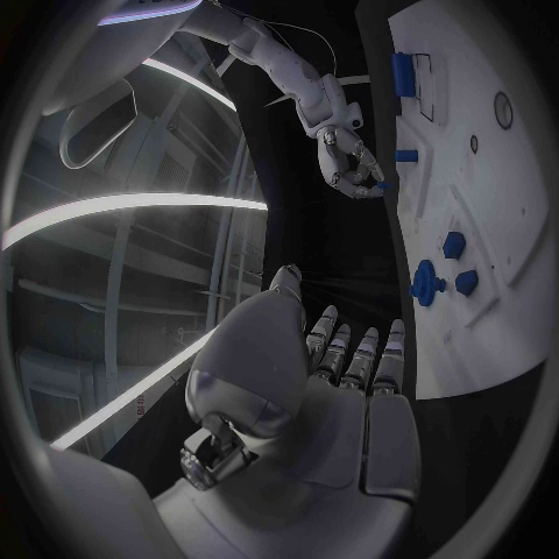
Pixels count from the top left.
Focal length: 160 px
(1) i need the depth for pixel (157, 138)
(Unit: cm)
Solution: Roughly 164.6 centimetres from the viewpoint.
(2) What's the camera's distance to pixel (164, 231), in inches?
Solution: Estimated at 70.8 inches.
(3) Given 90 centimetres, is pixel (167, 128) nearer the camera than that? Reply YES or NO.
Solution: NO
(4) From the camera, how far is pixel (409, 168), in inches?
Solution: Looks like 7.9 inches.
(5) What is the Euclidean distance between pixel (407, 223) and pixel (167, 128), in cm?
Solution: It's about 323.7 centimetres.
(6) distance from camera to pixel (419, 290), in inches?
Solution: That's 7.3 inches.
